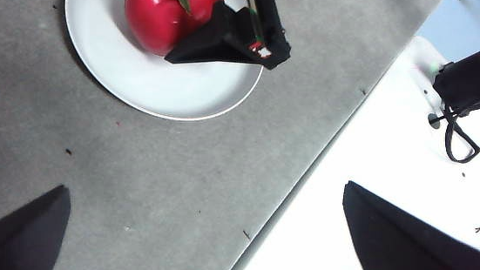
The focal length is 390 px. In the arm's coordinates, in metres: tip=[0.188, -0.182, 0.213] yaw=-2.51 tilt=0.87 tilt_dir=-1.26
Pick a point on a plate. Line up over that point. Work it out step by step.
Plate: pixel (105, 55)
Going straight down, the gripper lands at: (114, 251)
Gap right in the image ~ -0.025 m
Gap up in the image ~ 0.149 m
Image right, in the arm's axes = (cos(yaw), sin(yaw)) = (cos(-2.51), sin(-2.51)) = (-0.807, -0.590)
Image up, in the arm's axes = (-sin(yaw), cos(yaw)) = (0.590, -0.807)
Move = gap right * image right + gap up * image up = -0.025 * (-0.807, -0.590) + 0.149 * (0.590, -0.807) = (0.108, -0.105) m
Target = tip + move = (0.188, -0.182) + (0.108, -0.105) = (0.296, -0.287) m
Length of the move = sqrt(0.108**2 + (-0.105)**2) = 0.151 m
Lined up already (within 0.02 m)? 0.151 >= 0.02, so no
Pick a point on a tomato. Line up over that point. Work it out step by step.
Tomato: pixel (162, 7)
Going straight down, the gripper lands at: (114, 251)
Gap right in the image ~ 0.008 m
Gap up in the image ~ 0.167 m
Image right, in the arm's axes = (cos(yaw), sin(yaw)) = (cos(-2.51), sin(-2.51)) = (-0.807, -0.590)
Image up, in the arm's axes = (-sin(yaw), cos(yaw)) = (0.590, -0.807)
Move = gap right * image right + gap up * image up = 0.008 * (-0.807, -0.590) + 0.167 * (0.590, -0.807) = (0.092, -0.139) m
Target = tip + move = (0.188, -0.182) + (0.092, -0.139) = (0.280, -0.321) m
Length of the move = sqrt(0.092**2 + (-0.139)**2) = 0.167 m
Lined up already (within 0.02 m)? 0.167 >= 0.02, so no
